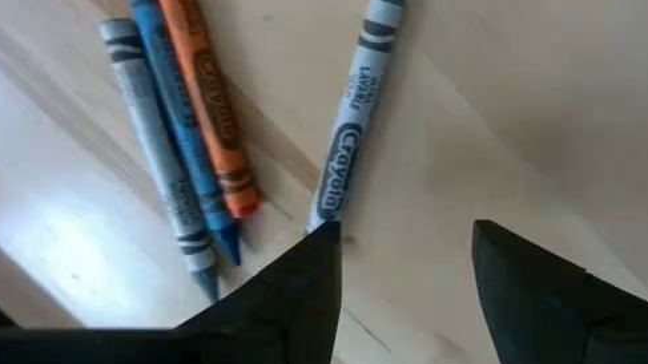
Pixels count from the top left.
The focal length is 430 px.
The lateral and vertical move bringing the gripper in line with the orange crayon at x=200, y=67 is 58 mm left and 41 mm up.
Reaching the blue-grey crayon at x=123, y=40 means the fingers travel 81 mm left, 48 mm up and 29 mm forward.
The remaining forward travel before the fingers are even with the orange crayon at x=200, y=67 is 24 mm.
